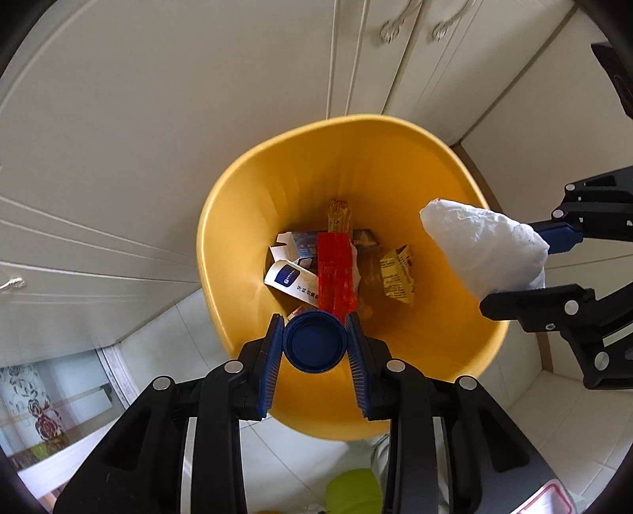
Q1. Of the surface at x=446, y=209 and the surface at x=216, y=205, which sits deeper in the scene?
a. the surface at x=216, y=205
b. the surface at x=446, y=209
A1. a.

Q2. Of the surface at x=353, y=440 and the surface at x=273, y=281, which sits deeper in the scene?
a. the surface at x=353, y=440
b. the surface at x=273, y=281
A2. b.

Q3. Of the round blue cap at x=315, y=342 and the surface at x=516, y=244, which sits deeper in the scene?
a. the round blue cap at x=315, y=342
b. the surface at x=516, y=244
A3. a.

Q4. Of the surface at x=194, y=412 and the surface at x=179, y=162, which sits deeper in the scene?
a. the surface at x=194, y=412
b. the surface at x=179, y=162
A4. b.

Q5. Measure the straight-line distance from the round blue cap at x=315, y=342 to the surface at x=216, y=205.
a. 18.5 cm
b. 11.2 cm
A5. b.

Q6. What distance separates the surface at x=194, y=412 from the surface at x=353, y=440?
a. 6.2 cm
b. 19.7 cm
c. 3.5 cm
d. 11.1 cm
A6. d.

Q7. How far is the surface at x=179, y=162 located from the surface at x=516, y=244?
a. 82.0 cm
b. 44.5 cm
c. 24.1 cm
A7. c.

